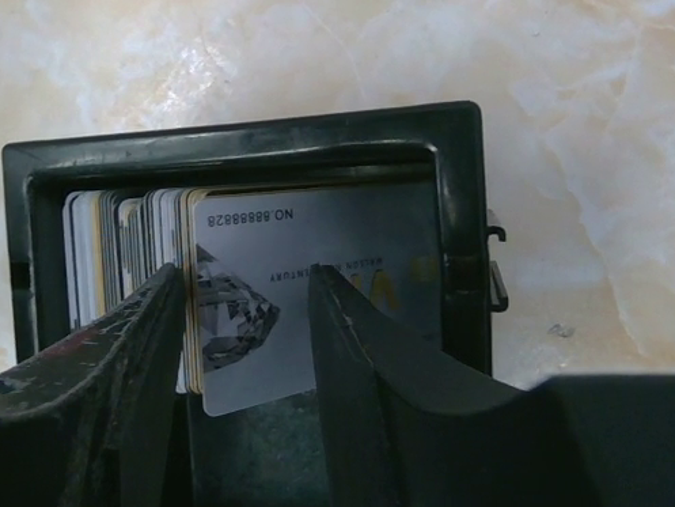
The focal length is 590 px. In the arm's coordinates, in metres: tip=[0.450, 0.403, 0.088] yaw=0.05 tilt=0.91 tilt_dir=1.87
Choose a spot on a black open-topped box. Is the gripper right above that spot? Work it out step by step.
Black open-topped box: at (249, 472)
Going straight down, the gripper lands at: (248, 275)
Gap right in the picture ≈ -0.023 m
Gap up in the picture ≈ -0.084 m
Picture right, in the arm's axes = (cos(yaw), sin(yaw)) = (cos(0.05), sin(0.05)) = (0.999, 0.050)
Picture up, in the arm's axes = (-sin(yaw), cos(yaw)) = (-0.050, 0.999)
Move = gap right × picture right + gap up × picture up = -0.023 × (0.999, 0.050) + (-0.084) × (-0.050, 0.999) = (-0.019, -0.085) m
New position = tip + move = (0.450, 0.403) + (-0.019, -0.085) = (0.431, 0.318) m
Distance to move = √((-0.019)² + (-0.085)²) = 0.087 m
Lined up (within 0.02 m)? 0.087 ≥ 0.02, so no
